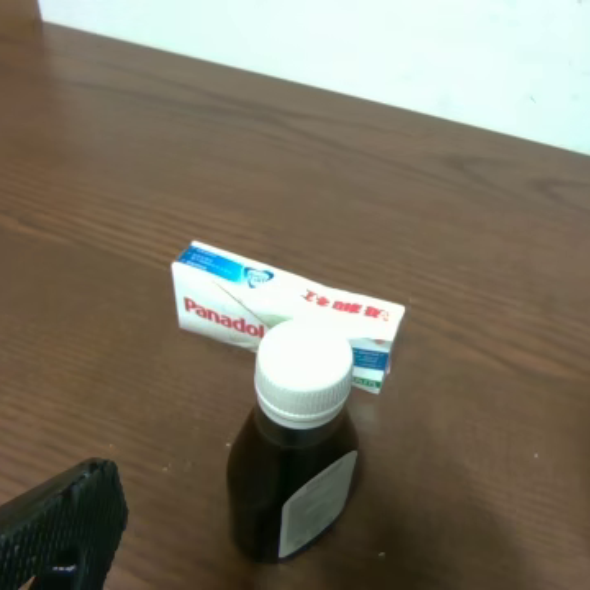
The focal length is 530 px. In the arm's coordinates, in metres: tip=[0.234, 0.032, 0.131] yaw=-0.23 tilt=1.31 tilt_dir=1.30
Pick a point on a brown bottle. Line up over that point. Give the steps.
Brown bottle: at (294, 476)
Going straight down, the gripper lands: below the image
Offset right in the image ≈ -0.011 m
Offset up in the image ≈ 0.046 m
Image right, in the arm's axes = (cos(yaw), sin(yaw)) = (cos(-0.23), sin(-0.23)) = (0.974, -0.228)
Image up, in the arm's axes = (-sin(yaw), cos(yaw)) = (0.228, 0.974)
Move = offset right * image right + offset up * image up = -0.011 * (0.974, -0.228) + 0.046 * (0.228, 0.974) = (0.000, 0.047) m
Target = tip + move = (0.234, 0.032) + (0.000, 0.047) = (0.234, 0.079) m
Distance to move = sqrt(0.000^2 + 0.047^2) = 0.047 m
Lined up already (within 0.02 m)? 0.047 >= 0.02, so no
